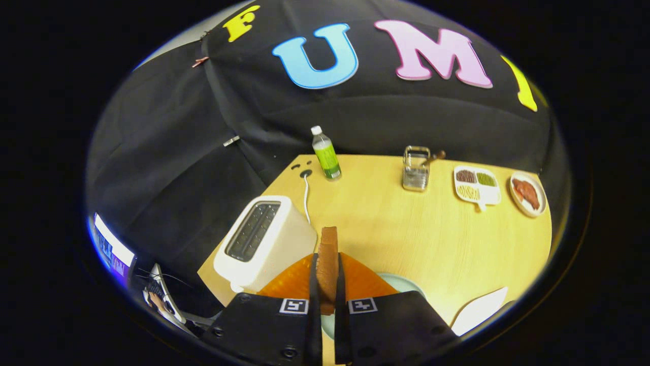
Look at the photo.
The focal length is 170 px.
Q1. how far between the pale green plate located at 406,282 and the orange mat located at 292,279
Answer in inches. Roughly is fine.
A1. approx 10 inches

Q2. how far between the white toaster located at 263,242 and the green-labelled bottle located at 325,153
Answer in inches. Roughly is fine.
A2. approx 15 inches

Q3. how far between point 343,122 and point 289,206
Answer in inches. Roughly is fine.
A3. approx 20 inches

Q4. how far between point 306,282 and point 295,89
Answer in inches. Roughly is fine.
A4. approx 29 inches

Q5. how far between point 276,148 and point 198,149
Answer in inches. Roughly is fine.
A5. approx 18 inches

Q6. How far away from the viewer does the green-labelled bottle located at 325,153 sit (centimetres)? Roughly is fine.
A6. Its depth is about 51 centimetres.

